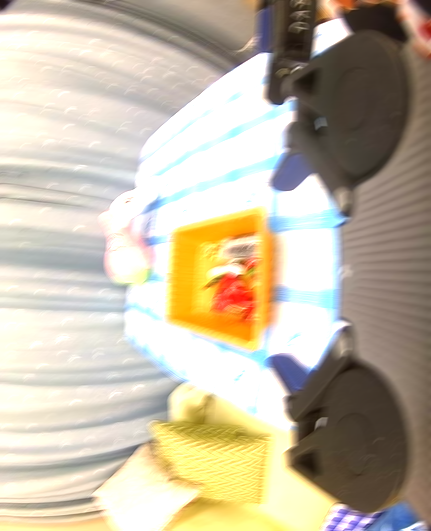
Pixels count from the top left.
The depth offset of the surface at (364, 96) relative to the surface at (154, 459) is -32.8 inches.
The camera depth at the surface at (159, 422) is 36.0 inches.
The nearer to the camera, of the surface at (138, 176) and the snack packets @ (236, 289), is the snack packets @ (236, 289).
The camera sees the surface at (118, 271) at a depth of 28.4 inches.
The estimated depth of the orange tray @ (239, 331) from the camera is 16.0 inches.
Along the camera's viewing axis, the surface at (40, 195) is 28.4 inches out.
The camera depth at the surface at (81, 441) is 31.4 inches.
